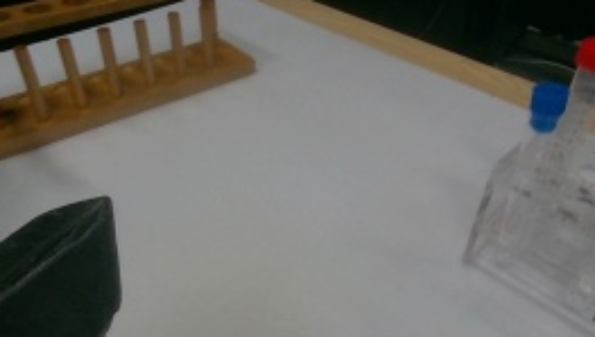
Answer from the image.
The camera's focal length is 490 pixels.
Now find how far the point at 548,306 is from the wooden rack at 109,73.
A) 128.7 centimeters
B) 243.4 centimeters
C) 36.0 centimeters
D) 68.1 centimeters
C)
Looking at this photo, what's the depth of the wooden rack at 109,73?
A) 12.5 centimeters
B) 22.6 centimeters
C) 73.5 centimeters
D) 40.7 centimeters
D)
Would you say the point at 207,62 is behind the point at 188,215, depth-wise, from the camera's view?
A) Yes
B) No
A)
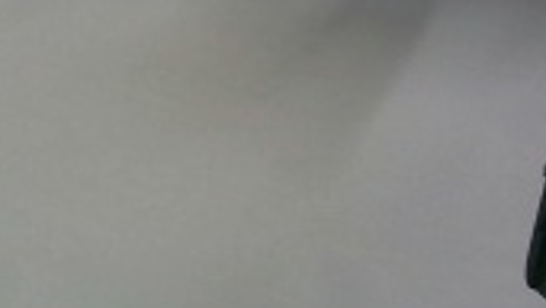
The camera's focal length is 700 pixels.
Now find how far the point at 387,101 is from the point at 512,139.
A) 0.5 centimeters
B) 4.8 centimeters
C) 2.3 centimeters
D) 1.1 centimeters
B)
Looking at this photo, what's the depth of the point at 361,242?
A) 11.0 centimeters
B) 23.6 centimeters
B)
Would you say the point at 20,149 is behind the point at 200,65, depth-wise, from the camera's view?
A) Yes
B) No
B)
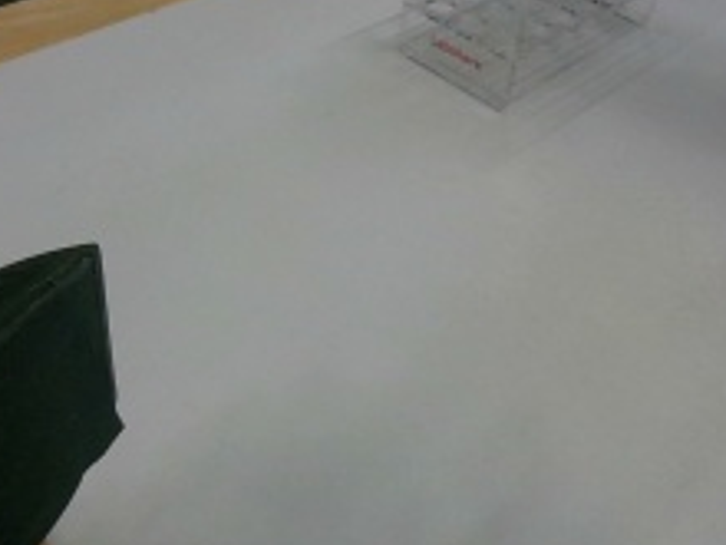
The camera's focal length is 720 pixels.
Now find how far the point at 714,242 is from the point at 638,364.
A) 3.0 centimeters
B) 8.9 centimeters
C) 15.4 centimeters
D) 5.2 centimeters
B)
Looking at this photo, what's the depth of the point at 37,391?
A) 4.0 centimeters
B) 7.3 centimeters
B)
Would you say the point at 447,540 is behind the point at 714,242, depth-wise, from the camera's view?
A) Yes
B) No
B)
